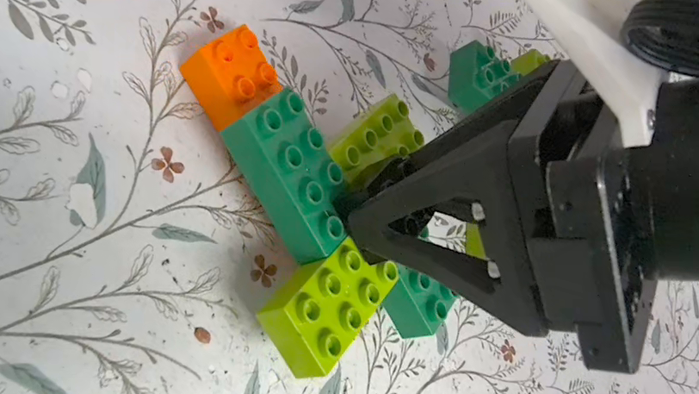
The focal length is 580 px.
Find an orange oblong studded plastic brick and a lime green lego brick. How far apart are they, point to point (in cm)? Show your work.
Orange oblong studded plastic brick: pixel (228, 73), depth ≈ 23.4 cm
Lime green lego brick: pixel (314, 317), depth ≈ 21.4 cm
Gap in the image plane ≈ 9.6 cm
Depth gap = 23.4 − 21.4 = 2.0 cm
Total distance = √(gap in the image plane² + depth gap²) = √(9.6² + 2.0²) = 9.8 cm
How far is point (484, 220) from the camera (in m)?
0.180
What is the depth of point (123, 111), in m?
0.236
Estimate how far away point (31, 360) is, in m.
0.198
